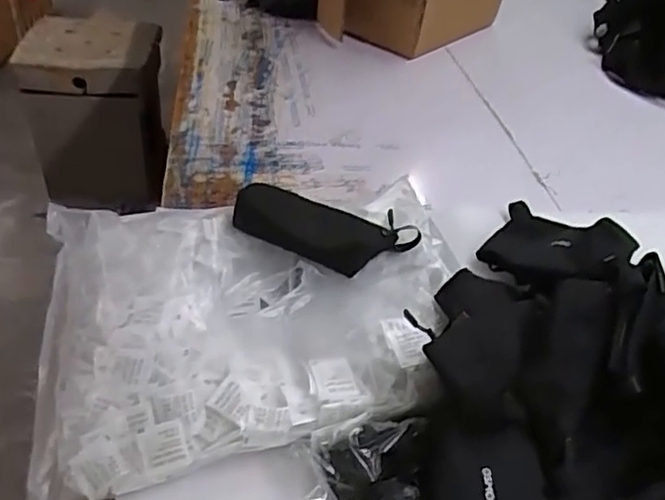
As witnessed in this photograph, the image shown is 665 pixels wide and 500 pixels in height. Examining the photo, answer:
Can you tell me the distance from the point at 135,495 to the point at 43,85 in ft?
5.787

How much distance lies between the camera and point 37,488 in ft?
1.735

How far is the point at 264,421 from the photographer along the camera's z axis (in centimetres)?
54.6

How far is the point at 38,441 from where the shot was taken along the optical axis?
58.3 centimetres

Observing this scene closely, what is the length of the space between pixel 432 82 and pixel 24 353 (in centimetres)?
118.3

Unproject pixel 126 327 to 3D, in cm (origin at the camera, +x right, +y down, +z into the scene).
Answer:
(-19.6, 7.4, 58.7)

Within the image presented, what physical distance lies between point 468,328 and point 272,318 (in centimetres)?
19.5

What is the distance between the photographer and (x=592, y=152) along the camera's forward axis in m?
1.513

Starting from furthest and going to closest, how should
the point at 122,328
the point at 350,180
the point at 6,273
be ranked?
the point at 6,273 → the point at 350,180 → the point at 122,328

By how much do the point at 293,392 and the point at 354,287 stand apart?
0.154 meters

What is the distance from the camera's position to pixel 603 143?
1.506 meters

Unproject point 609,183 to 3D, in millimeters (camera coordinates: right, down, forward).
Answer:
(670, -159, 1490)

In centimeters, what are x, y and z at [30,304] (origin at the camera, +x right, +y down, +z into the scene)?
(-84.2, 15.1, 171.9)

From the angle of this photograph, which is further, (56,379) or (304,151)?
(304,151)

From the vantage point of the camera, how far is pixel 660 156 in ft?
4.768

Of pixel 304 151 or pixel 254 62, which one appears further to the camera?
pixel 254 62

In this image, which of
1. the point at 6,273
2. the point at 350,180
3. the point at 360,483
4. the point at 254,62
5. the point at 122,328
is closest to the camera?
the point at 360,483

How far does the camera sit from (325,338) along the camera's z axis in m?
0.610

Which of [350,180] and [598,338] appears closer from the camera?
[598,338]

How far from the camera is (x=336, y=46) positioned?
151.2cm

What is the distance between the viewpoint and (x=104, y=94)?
1.943 metres

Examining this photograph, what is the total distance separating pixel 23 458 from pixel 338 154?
3.087ft

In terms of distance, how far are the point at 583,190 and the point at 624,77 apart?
0.293 meters
